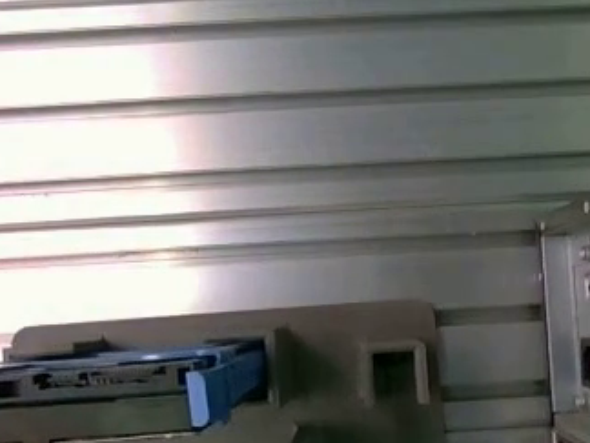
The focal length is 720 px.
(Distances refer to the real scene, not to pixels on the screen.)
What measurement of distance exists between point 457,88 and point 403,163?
1.95 inches

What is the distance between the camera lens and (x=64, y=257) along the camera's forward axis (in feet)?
1.284

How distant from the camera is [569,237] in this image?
0.354 meters

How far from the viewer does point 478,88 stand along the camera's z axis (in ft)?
1.252

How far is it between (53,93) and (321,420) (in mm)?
222

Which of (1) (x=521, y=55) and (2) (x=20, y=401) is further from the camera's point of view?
(1) (x=521, y=55)

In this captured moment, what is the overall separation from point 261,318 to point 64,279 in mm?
105

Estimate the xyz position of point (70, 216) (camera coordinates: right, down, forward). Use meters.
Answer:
(-0.117, -0.002, 0.393)

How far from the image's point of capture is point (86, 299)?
0.387 meters

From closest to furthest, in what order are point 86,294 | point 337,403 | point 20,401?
point 20,401
point 337,403
point 86,294

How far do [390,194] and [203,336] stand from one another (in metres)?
0.122

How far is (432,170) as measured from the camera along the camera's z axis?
0.379 meters

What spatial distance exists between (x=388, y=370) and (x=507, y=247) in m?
0.091

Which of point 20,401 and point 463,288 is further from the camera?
point 463,288

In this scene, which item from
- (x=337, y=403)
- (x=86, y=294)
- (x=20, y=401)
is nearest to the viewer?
(x=20, y=401)

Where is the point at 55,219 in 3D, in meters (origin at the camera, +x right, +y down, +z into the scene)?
(-0.124, 0.000, 0.394)

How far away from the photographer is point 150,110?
39.6 cm

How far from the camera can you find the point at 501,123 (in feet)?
1.242

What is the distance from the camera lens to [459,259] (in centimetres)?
37.2

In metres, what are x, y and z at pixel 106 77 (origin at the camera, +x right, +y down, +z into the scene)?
(-0.098, -0.075, 0.400)

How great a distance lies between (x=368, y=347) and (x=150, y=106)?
0.572 ft

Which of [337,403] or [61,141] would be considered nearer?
[337,403]

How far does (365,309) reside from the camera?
36.8 cm
